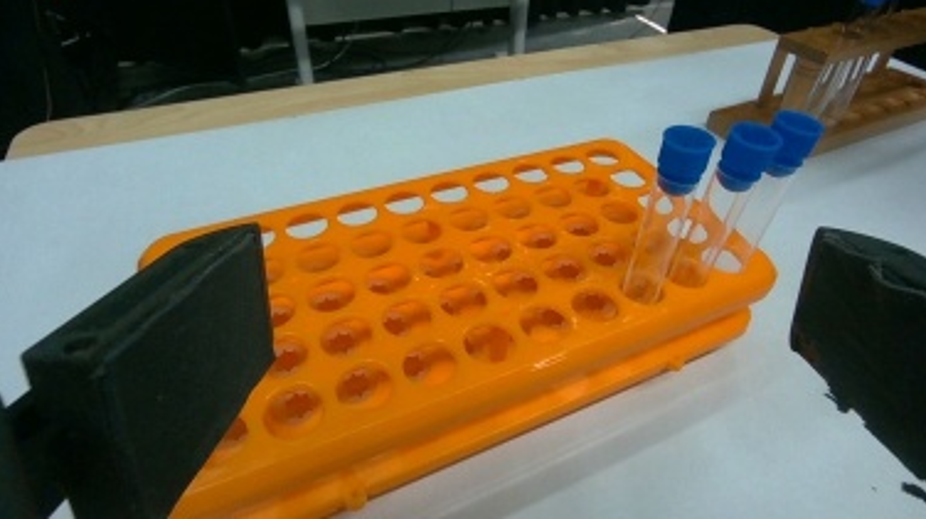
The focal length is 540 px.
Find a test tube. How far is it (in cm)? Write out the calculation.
Pixel: (688, 143)
Edge pixels: (645, 208), (686, 219)
Size in pixels = √((686 - 645)² + (219 - 208)²) = 42 px
Real size ≈ 1.4 cm
Depth = focal length × real size / size in pixels = 540 × 1.4 / 42 = 18.0 cm
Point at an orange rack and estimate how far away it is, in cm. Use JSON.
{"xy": [459, 328], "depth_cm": 19.2}
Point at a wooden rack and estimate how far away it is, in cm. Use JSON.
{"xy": [900, 97], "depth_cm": 45.0}
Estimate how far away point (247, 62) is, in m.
1.968
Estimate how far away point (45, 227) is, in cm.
29.8
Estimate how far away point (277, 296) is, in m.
0.204
